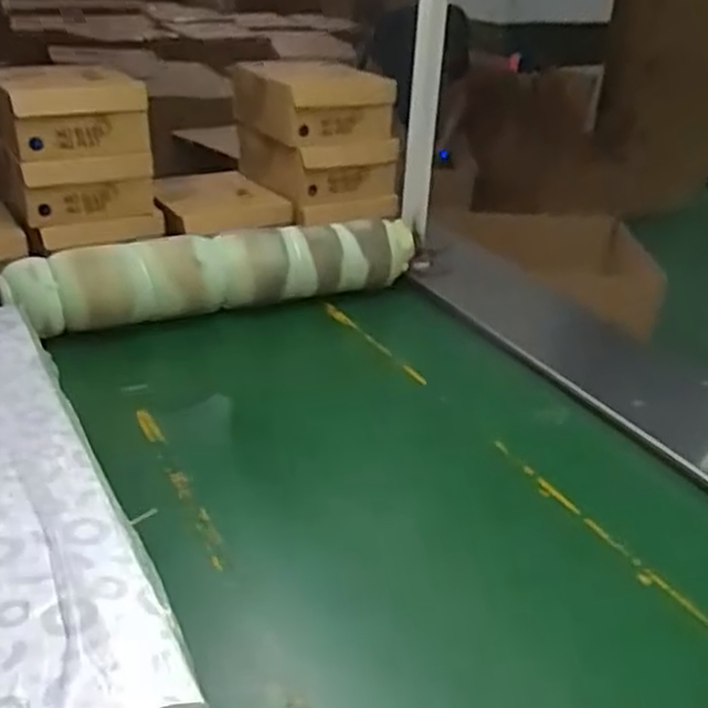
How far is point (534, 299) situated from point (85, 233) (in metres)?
0.909

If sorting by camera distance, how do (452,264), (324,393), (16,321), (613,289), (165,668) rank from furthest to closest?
(613,289) → (452,264) → (324,393) → (16,321) → (165,668)

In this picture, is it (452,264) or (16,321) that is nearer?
(16,321)

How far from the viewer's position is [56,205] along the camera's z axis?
1.475 m

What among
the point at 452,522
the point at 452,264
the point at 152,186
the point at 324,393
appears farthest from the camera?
the point at 452,264

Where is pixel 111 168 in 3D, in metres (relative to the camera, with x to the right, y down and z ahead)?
(-0.421, -0.318, 1.470)

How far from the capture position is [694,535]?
1078 mm

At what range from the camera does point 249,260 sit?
1.474m

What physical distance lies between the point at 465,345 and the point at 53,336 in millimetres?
709

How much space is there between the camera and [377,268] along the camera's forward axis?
5.439 ft

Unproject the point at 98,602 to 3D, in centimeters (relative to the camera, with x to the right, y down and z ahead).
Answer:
(-23.5, 22.9, 73.7)

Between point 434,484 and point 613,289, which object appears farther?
point 613,289

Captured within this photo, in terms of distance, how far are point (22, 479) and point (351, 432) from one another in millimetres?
499

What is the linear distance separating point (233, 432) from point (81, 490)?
0.358m

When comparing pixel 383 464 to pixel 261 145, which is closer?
pixel 383 464

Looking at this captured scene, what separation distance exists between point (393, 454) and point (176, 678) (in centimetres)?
57.5

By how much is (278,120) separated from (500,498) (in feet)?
2.841

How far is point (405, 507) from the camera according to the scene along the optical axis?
110.7cm

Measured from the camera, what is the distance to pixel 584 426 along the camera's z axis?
1245 mm

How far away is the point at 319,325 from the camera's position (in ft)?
5.131

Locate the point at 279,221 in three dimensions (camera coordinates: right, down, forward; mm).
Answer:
(-143, -252, 1628)

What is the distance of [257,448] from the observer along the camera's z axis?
1.184 metres

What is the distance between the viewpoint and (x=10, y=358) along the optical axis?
110.8 cm
